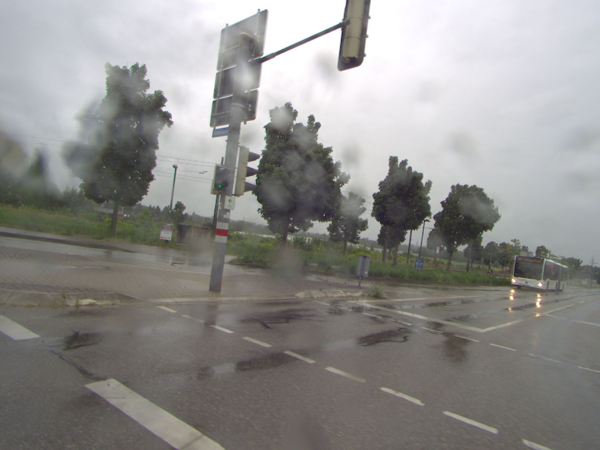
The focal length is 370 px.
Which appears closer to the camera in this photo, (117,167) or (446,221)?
(117,167)

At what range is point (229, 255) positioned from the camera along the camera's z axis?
868 inches

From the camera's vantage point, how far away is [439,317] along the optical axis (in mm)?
9649

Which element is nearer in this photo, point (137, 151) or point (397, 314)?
point (397, 314)

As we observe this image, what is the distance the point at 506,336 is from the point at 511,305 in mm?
8794

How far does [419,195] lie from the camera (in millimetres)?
28412

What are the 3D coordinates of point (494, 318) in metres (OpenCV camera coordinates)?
(5.82, 2.71, 10.77)

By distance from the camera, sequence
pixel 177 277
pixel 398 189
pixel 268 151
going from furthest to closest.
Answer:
pixel 398 189
pixel 268 151
pixel 177 277

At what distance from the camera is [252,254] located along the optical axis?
19.5 m

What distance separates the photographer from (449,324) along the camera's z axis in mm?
8611

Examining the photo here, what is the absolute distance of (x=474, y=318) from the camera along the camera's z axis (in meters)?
10.5

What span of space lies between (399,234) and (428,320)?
2184 cm

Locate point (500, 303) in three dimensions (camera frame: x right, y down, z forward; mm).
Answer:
(8844, 3339, 15890)

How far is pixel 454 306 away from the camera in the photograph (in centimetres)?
1259

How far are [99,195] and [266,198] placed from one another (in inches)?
354

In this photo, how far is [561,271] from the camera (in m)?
39.0

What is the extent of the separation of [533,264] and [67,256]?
1372 inches

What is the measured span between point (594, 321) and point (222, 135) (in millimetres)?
14848

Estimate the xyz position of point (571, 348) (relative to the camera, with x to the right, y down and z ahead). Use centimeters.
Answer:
(586, 255, 767)

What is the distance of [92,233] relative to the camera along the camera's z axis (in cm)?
2076

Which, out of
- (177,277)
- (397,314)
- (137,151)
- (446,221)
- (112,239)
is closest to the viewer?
(397,314)

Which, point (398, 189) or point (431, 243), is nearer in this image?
point (398, 189)

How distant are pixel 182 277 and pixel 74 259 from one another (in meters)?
3.26
